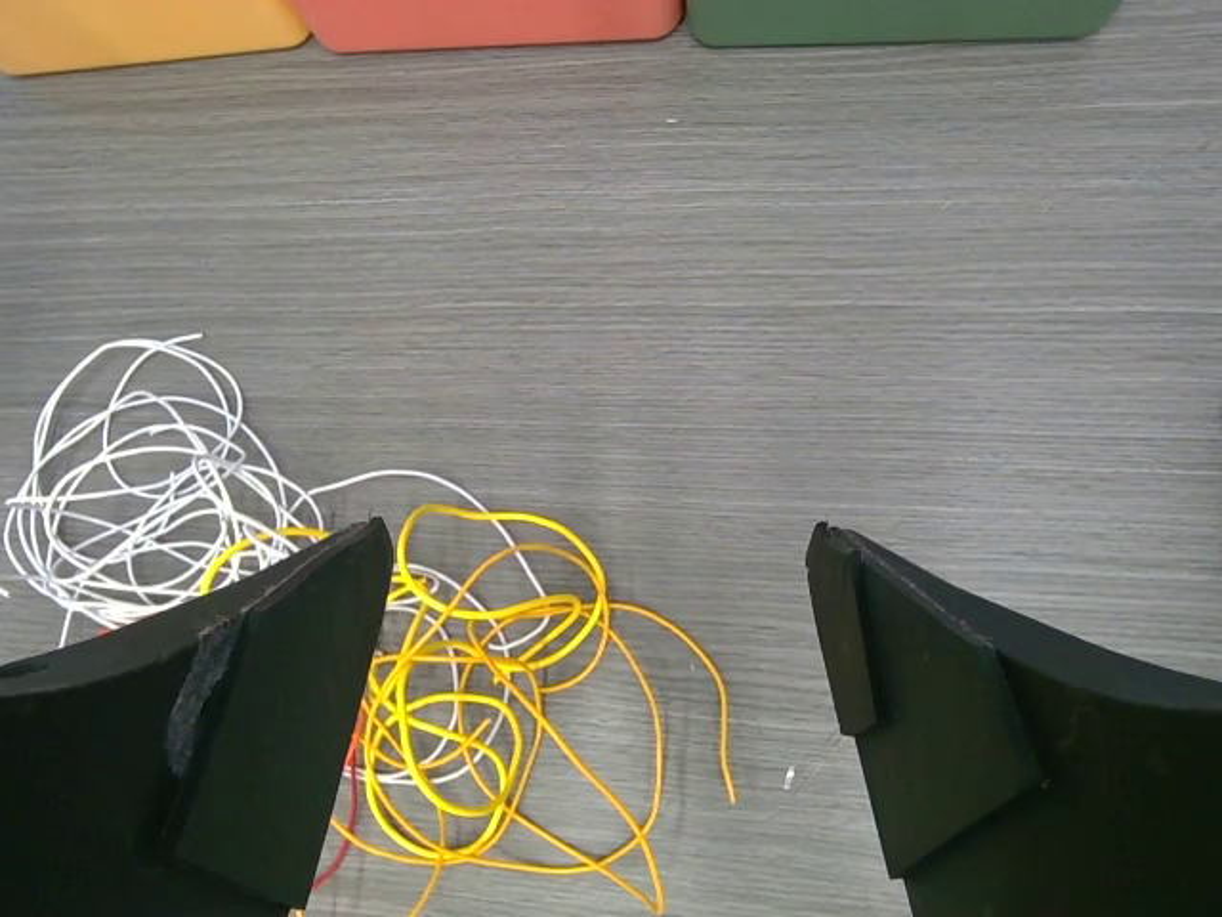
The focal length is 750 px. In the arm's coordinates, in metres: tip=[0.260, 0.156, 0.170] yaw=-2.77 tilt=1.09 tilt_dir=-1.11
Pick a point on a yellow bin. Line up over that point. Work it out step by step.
Yellow bin: at (48, 37)
Spot straight below the gripper: (670, 584)
Gap right in the image ≈ -0.293 m
Gap up in the image ≈ 0.258 m
Image right, in the arm's axes = (cos(yaw), sin(yaw)) = (cos(-2.77), sin(-2.77)) = (-0.932, -0.363)
Image up, in the arm's axes = (-sin(yaw), cos(yaw)) = (0.363, -0.932)
Move = gap right × image right + gap up × image up = -0.293 × (-0.932, -0.363) + 0.258 × (0.363, -0.932) = (0.367, -0.134) m
New position = tip + move = (0.260, 0.156) + (0.367, -0.134) = (0.627, 0.022) m
Length of the move = √(0.367² + (-0.134)²) = 0.391 m
Lined up to begin with (within 0.02 m)? 0.391 ≥ 0.02, so no
